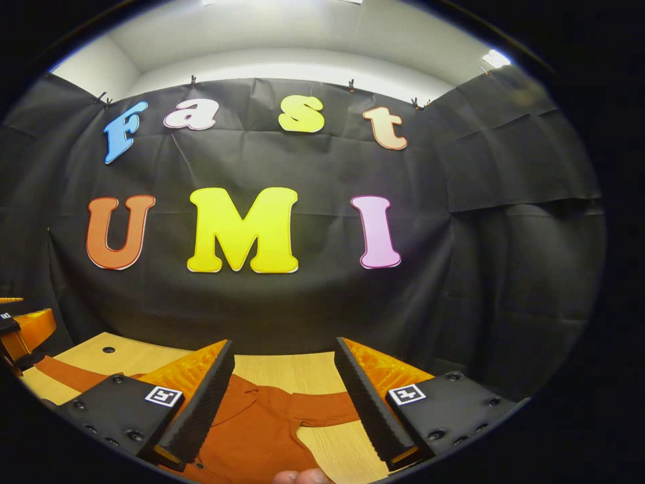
Question: I want to know how far the sleeve at 324,407 is from the camera.
Answer: about 371 millimeters

Question: Estimate depth: pixel 322,238.
Answer: about 732 millimeters

Question: How much further away from here is pixel 454,202 than pixel 293,165?
Answer: about 148 millimeters

Question: How far off is pixel 177,253 from whoever took this picture?
Answer: about 587 millimeters

